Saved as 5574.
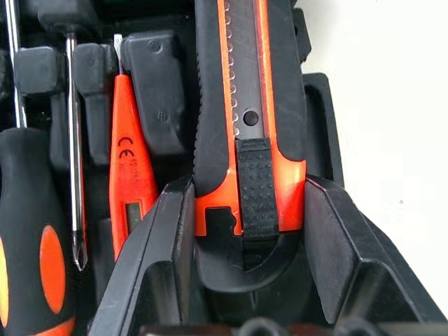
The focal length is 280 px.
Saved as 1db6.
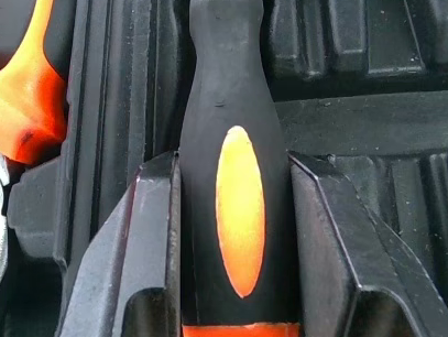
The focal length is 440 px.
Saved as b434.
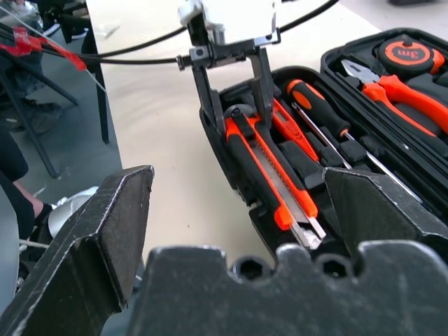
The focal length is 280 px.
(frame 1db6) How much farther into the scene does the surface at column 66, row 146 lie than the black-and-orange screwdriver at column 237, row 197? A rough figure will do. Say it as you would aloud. one inch
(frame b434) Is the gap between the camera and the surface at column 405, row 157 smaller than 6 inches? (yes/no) no
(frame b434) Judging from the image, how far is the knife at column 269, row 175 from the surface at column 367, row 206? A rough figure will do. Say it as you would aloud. six inches
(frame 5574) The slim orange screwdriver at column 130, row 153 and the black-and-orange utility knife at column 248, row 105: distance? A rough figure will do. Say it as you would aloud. two inches
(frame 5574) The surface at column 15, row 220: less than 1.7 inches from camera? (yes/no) no
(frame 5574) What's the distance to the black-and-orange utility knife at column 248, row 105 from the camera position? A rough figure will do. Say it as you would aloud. three inches
